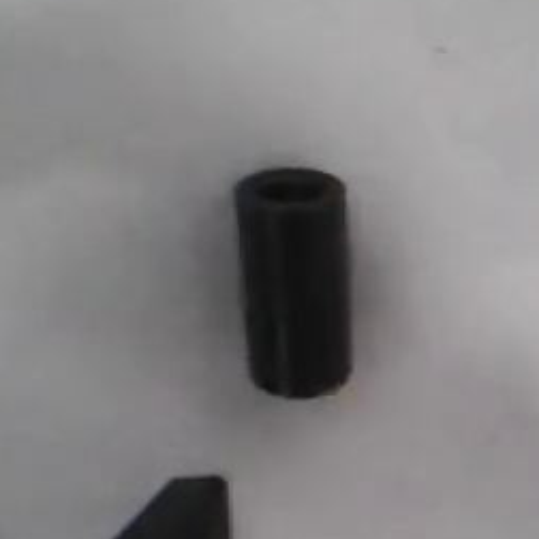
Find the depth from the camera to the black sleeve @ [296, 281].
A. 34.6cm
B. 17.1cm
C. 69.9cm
B.
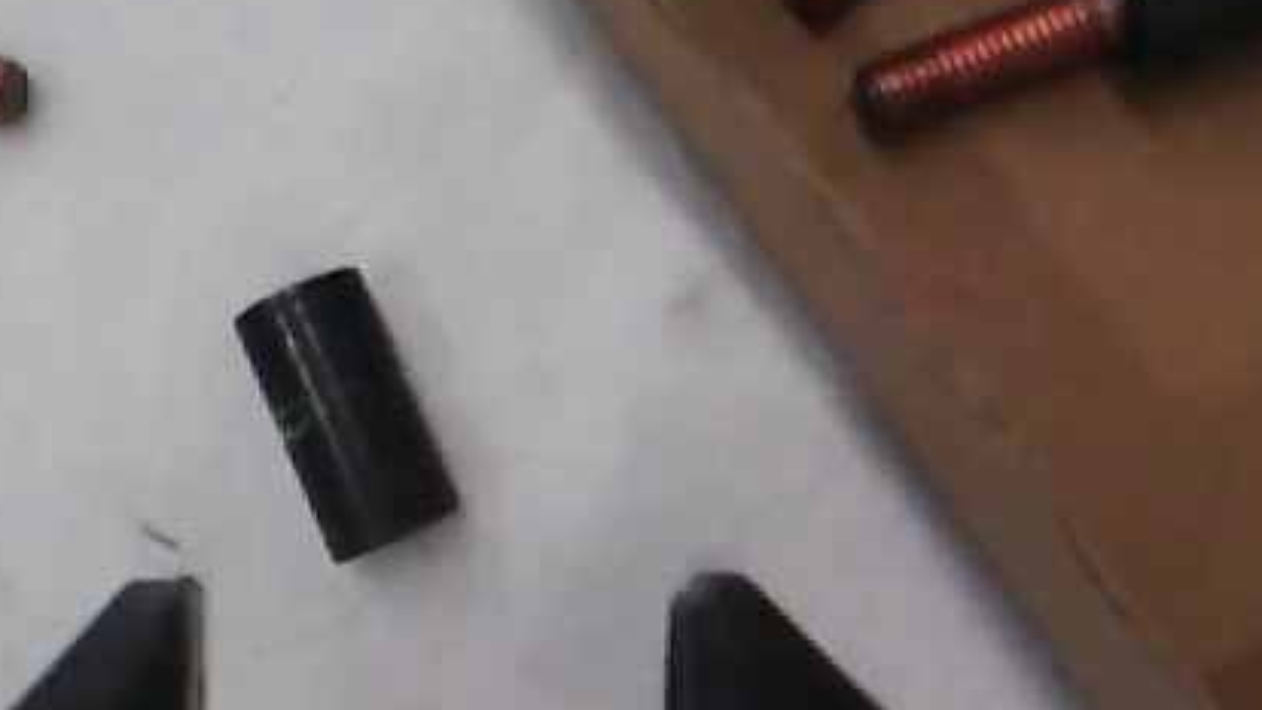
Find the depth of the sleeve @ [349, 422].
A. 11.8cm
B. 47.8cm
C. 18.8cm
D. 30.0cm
C.
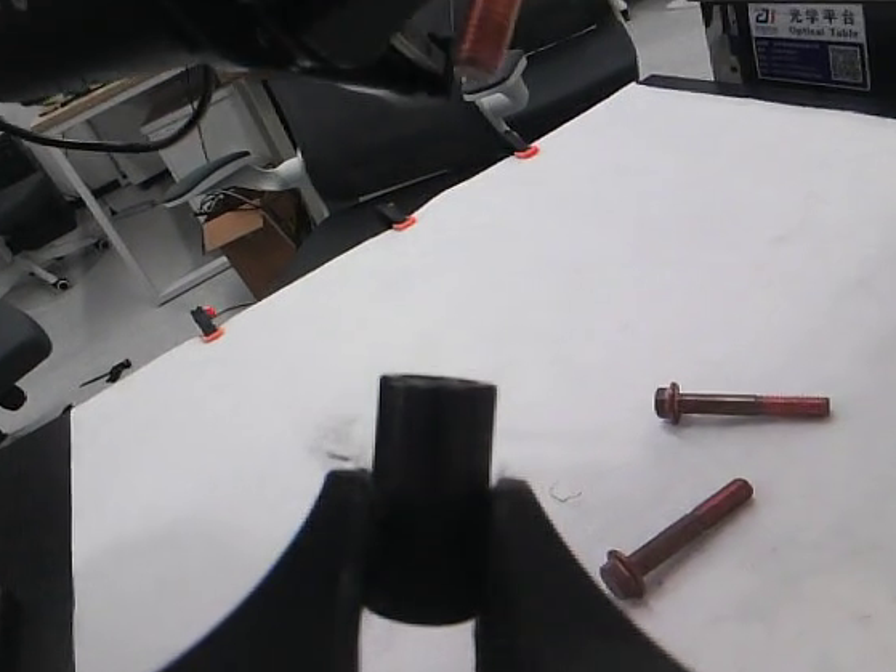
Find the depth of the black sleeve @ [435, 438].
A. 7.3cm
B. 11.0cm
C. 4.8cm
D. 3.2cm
B.
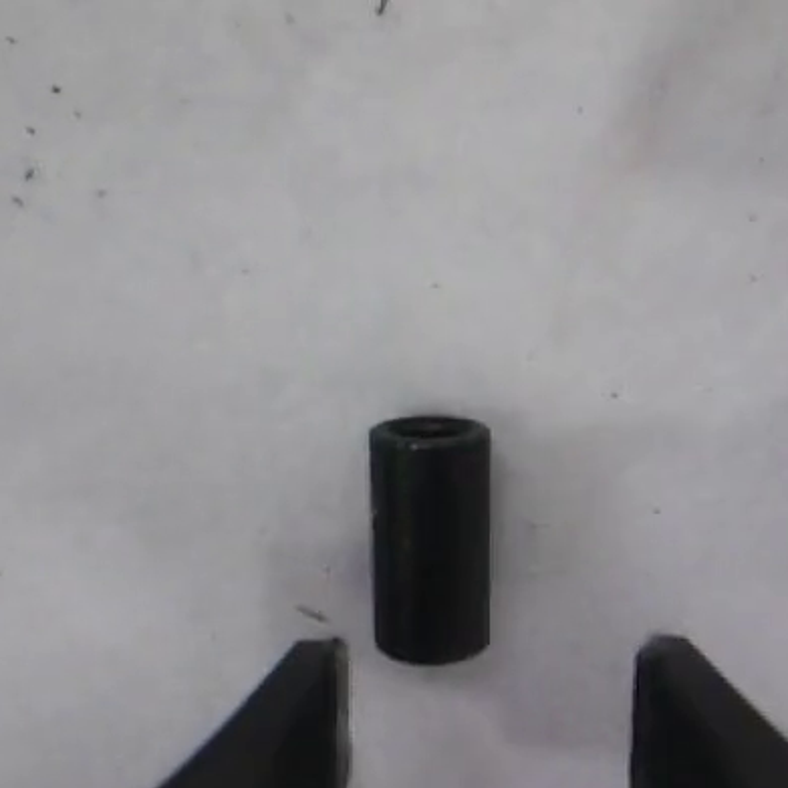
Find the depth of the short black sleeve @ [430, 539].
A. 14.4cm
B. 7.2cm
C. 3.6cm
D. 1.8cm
A.
